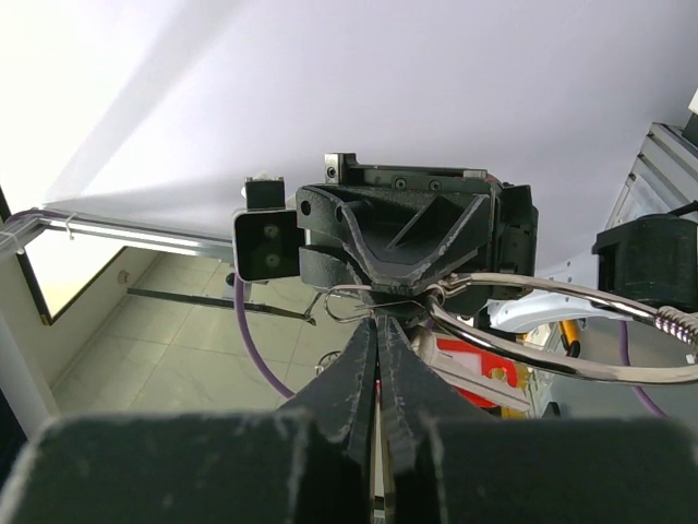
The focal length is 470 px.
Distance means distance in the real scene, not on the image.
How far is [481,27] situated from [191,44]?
0.369 m

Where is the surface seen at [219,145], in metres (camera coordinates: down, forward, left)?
(-0.171, 0.707, 0.188)

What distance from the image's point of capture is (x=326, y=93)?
2.089 feet

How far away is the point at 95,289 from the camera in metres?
3.037

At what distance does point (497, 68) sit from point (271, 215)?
43.8cm

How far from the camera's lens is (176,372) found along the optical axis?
303.7 centimetres

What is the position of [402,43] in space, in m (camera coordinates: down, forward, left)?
(-0.272, 0.582, -0.068)

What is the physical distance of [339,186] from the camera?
24.3 centimetres

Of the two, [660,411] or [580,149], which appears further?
[580,149]

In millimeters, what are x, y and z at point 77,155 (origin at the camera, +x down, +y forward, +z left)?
(-164, 755, 416)

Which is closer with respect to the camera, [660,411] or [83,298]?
[660,411]

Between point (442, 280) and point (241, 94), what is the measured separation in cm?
56.4

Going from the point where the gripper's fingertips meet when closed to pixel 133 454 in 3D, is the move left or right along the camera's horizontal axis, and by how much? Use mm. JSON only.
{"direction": "left", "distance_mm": 24}

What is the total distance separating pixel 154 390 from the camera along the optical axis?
9.655 ft

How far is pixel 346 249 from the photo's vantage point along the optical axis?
209 mm

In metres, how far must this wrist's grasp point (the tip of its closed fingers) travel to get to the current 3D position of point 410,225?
0.068

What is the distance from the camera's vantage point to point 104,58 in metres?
0.655

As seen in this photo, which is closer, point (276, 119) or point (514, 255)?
point (514, 255)

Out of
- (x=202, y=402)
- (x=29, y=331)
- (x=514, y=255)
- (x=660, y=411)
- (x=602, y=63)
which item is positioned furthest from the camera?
(x=202, y=402)

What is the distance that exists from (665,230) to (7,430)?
2.866 m

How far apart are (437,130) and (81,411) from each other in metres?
2.929

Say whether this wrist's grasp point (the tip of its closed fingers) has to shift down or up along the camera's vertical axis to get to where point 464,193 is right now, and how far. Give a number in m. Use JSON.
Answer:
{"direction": "up", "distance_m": 0.050}

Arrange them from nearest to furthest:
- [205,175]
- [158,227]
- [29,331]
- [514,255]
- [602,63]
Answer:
[514,255] < [602,63] < [205,175] < [158,227] < [29,331]

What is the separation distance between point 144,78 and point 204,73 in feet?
0.286

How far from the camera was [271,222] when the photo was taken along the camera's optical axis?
11.11 inches

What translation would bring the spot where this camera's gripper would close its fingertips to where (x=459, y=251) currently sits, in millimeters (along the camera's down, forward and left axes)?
(-23, 34, -34)

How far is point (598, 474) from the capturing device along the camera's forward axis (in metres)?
0.029
